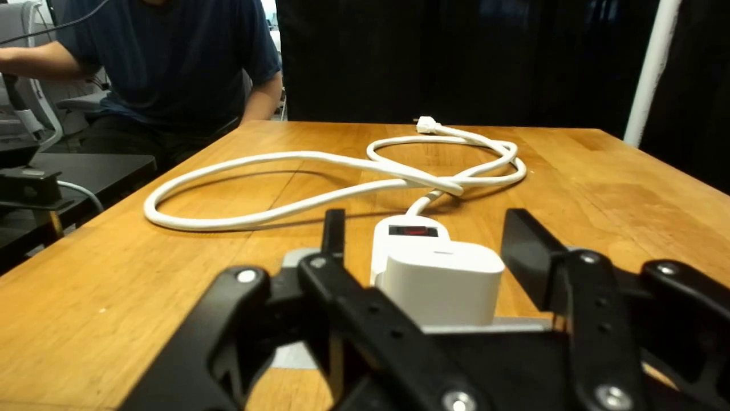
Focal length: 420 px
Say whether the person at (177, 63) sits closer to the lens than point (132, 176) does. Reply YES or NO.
NO
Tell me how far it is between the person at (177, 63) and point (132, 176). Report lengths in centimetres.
56.1 centimetres
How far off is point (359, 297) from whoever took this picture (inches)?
3.8 inches
